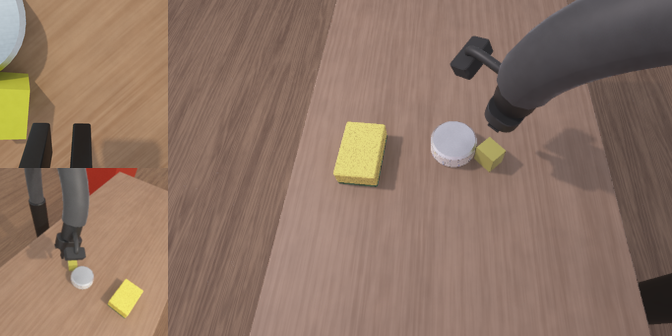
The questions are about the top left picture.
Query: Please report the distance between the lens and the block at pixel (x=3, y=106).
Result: Roughly 14 centimetres
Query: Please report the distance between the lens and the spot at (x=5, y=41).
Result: Roughly 14 centimetres
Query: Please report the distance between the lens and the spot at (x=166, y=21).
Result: Roughly 20 centimetres
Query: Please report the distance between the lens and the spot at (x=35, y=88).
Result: Roughly 19 centimetres
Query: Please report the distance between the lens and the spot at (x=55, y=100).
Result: Roughly 20 centimetres
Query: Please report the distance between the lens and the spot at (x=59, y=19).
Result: Roughly 17 centimetres
